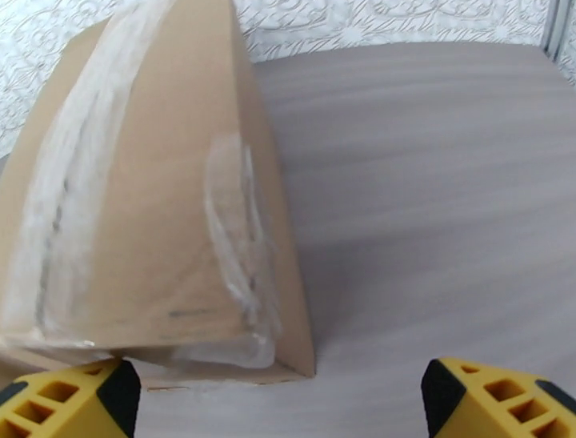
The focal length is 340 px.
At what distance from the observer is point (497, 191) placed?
24.5 cm

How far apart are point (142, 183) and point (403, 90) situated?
0.308 m

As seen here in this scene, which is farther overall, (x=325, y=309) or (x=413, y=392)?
(x=325, y=309)

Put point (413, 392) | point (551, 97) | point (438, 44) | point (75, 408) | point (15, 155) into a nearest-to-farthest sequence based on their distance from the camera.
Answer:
point (75, 408)
point (15, 155)
point (413, 392)
point (551, 97)
point (438, 44)

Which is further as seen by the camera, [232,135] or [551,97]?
[551,97]

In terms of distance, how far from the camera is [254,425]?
0.192m

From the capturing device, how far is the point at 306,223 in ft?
0.863

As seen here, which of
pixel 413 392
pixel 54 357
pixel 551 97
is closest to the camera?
pixel 54 357

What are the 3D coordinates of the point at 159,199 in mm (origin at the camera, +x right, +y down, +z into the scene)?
(-37, -5, 91)

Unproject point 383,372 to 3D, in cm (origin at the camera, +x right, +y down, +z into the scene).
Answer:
(6.3, 10.1, 19.7)

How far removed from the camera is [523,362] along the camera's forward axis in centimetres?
17.4

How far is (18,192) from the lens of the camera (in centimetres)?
10.8

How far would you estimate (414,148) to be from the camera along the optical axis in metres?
0.281

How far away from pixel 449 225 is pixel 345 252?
0.086 metres

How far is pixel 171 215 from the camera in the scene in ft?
0.286

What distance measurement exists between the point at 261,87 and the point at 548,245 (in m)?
0.336

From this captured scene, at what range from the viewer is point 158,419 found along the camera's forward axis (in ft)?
0.660

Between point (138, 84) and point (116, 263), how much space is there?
0.269ft

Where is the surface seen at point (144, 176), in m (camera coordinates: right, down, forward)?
(-0.044, -0.013, 0.096)

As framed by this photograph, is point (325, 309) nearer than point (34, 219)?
No

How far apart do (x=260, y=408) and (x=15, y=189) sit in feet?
0.640

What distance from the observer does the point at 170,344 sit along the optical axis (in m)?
0.071

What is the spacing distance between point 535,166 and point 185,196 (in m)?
0.313
